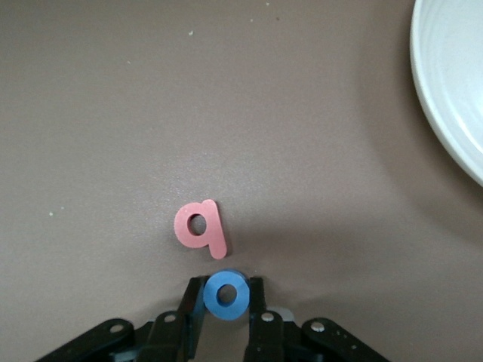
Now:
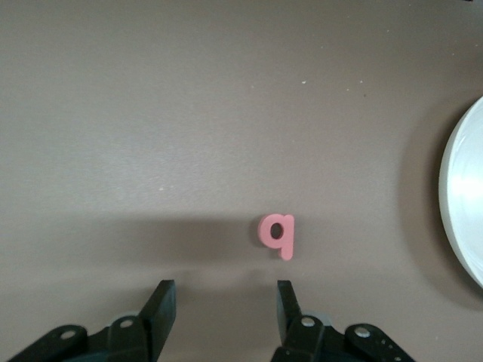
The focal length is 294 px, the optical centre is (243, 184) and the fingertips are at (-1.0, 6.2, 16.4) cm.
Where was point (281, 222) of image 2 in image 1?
[199, 212]
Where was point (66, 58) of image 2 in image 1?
out of view
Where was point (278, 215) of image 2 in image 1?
[193, 204]
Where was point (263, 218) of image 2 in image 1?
[177, 213]
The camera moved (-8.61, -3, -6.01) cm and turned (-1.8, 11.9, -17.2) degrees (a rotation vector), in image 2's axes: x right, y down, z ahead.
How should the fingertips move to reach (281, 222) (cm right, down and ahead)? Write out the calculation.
In image 1: (199, 212)
Lens distortion: small
Without the rotation = (199, 212) rotated by (1.8, -11.9, 17.2) degrees = (129, 180)
Disparity in x = 129 - 281 = -152 px
Pixels from centre = 129 - 243 = -114 px
Depth = (focal length × move right - pixels from centre × move ahead) / disparity = (294 × (-8.61) - (-114) × (-6.01)) / (-152) = (-2531.34 - 685.14) / (-152) = -3216.48 / (-152) = 21.2 cm
Right of the camera = (x - centre x) × depth / focal length = (281 - 243) × 21.2 / 294 = 2.7 cm
Down from the camera = (y - centre y) × depth / focal length = (222 - 184) × 21.2 / 294 = 2.7 cm
From the fingertips = (right, down, depth) - fingertips = (2.7, 2.7, 21.2) - (-1.0, 6.2, 16.4) = (3.7, -3.5, 4.8) cm
Would the fingertips close on that exact spot? no
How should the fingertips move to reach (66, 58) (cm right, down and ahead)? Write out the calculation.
In image 1: out of view, so can't triangulate
Depth by eye ≈ 19.3 cm
Right of the camera ≈ -11.8 cm
Down from the camera ≈ -8.4 cm
From the fingertips = (right, down, depth) - fingertips = (-11.8, -8.4, 19.3) - (-1.0, 6.2, 16.4) = (-10.8, -14.6, 2.9) cm
Would the fingertips close on that exact spot? no
